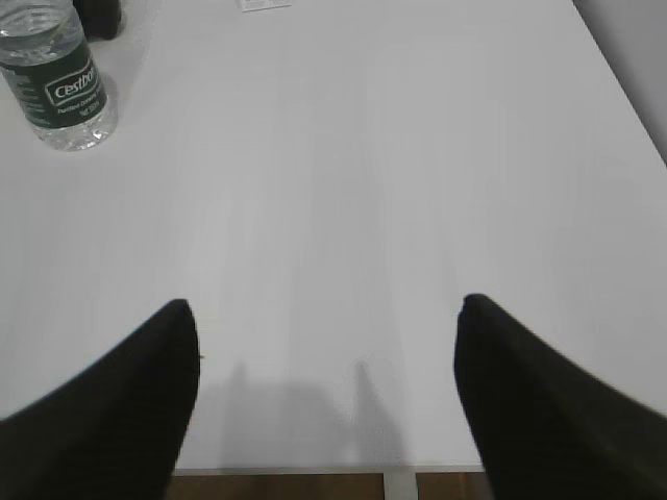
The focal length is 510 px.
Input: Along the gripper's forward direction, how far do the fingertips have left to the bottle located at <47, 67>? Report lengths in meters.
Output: Roughly 0.238 meters ahead of the tips.
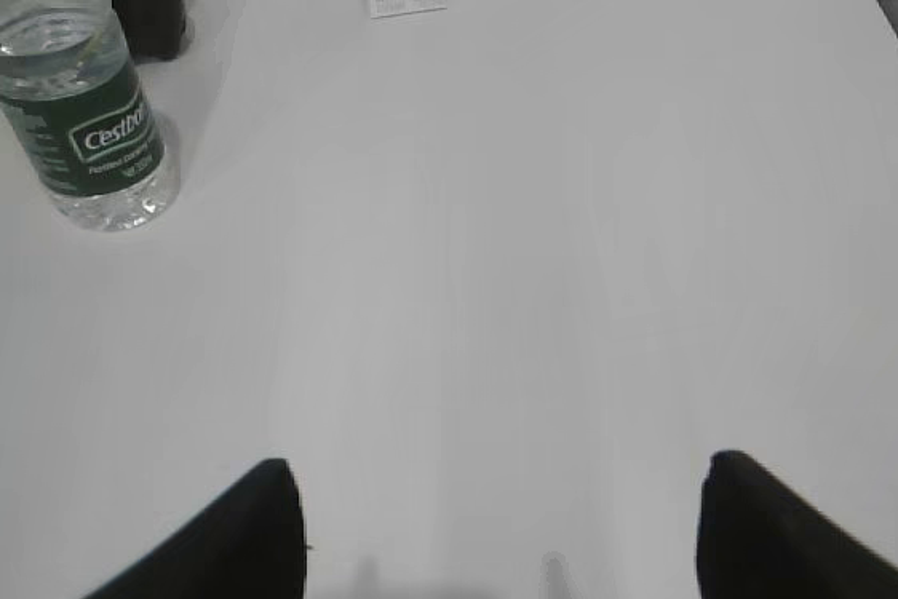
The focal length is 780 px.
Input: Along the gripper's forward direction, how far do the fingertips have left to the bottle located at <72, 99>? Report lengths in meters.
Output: Roughly 0.238 meters ahead of the tips.
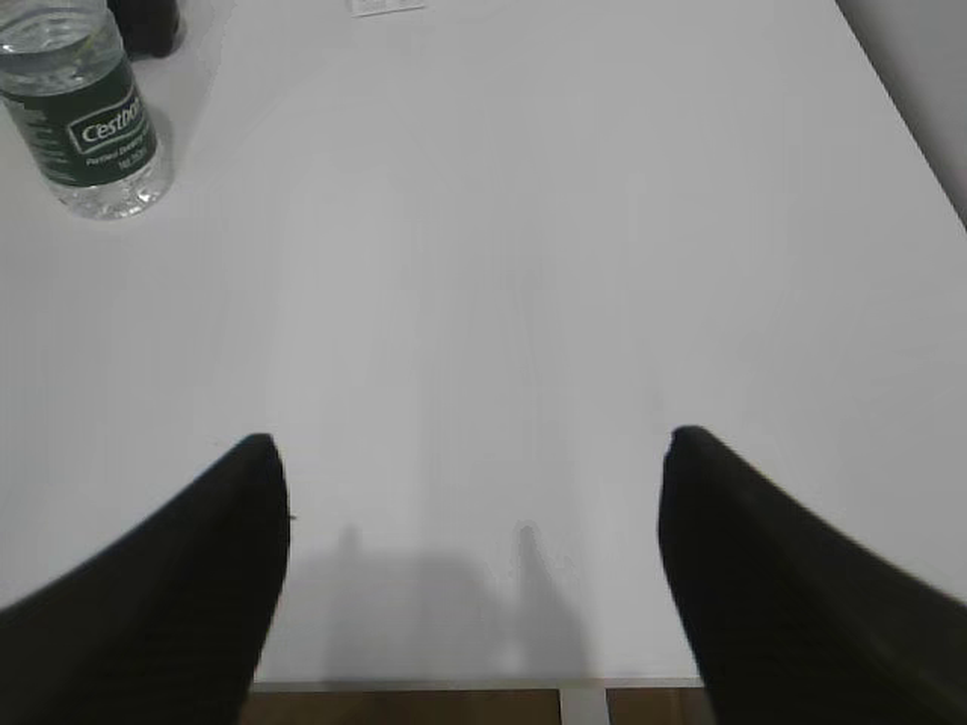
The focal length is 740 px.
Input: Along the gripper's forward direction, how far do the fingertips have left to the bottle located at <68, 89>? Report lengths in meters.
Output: Roughly 0.237 meters ahead of the tips.
